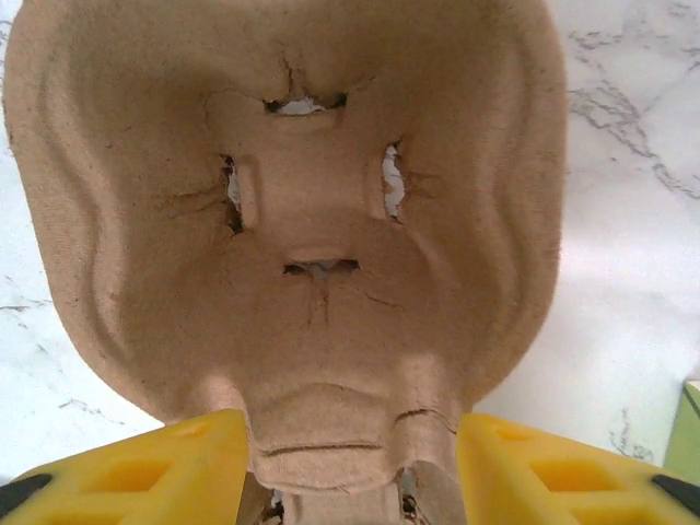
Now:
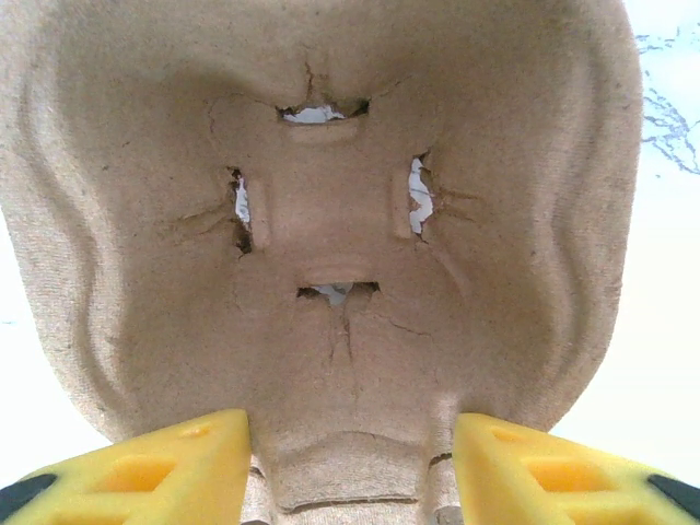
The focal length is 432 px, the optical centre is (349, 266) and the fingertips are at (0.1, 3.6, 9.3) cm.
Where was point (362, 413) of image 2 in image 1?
[331, 368]
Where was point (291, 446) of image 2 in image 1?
[268, 395]
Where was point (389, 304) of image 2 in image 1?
[367, 280]
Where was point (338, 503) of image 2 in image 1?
[310, 448]
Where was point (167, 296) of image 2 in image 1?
[163, 263]
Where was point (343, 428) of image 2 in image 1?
[314, 379]
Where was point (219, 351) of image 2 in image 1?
[210, 318]
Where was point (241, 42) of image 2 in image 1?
[226, 40]
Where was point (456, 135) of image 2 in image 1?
[421, 122]
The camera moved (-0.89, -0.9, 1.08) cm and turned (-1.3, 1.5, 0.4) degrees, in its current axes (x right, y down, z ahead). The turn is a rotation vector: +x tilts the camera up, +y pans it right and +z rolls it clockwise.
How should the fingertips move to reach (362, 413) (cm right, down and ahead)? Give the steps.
In image 1: (331, 368)
Lens distortion: small
Without the rotation = (331, 368) rotated by (1.3, -1.5, -0.4) degrees = (320, 358)
Disparity in y = 358 - 413 = -55 px
Pixels from centre = 358 - 266 = 92 px
Depth = (focal length * move down - pixels from centre * move ahead) / disparity = (432 * (-0.9) - 92 * 1.08) / (-55) = (-388.8 - 99.36) / (-55) = -488.16 / (-55) = 8.9 cm
Right of the camera = (x - centre x) * depth / focal length = (362 - 349) * 8.9 / 432 = 0.3 cm
Down from the camera = (y - centre y) * depth / focal length = (413 - 266) * 8.9 / 432 = 3.0 cm
From the fingertips = (right, down, depth) - fingertips = (0.3, 3.0, 8.9) - (0.1, 3.6, 9.3) = (0.2, -0.6, -0.4) cm
Between the fingers? yes
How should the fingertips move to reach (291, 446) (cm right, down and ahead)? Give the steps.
In image 1: (268, 395)
Lens distortion: small
Without the rotation = (268, 395) rotated by (1.3, -1.5, -0.4) degrees = (258, 386)
Disparity in y = 386 - 446 = -60 px
Pixels from centre = 386 - 266 = 120 px
Depth = (focal length * move down - pixels from centre * move ahead) / disparity = (432 * (-0.9) - 120 * 1.08) / (-60) = (-388.8 - 129.6) / (-60) = -518.4 / (-60) = 8.6 cm
Right of the camera = (x - centre x) * depth / focal length = (291 - 349) * 8.6 / 432 = -1.2 cm
Down from the camera = (y - centre y) * depth / focal length = (446 - 266) * 8.6 / 432 = 3.6 cm
From the fingertips = (right, down, depth) - fingertips = (-1.2, 3.6, 8.6) - (0.1, 3.6, 9.3) = (-1.3, 0.0, -0.7) cm
Between the fingers? yes
